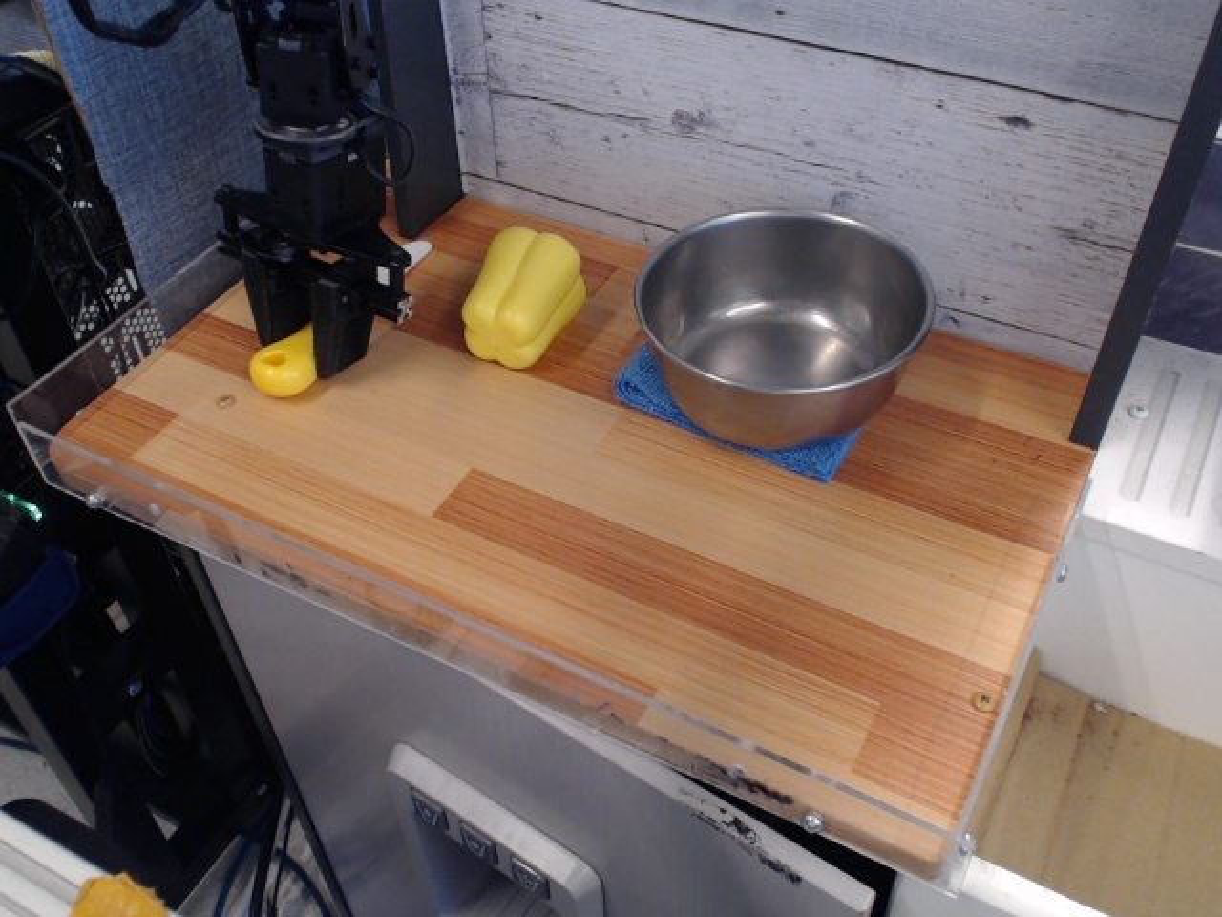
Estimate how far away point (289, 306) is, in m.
0.529
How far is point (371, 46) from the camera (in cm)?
47.1
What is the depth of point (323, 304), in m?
0.495
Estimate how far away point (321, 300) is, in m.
0.495
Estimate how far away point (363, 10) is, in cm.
45.3
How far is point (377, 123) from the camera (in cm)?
48.9
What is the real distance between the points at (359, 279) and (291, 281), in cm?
4.8
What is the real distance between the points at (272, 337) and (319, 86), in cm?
12.4
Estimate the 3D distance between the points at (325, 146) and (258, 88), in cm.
3.8
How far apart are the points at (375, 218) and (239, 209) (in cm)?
5.8
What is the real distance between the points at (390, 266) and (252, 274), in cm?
7.3
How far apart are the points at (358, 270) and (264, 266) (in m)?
0.046
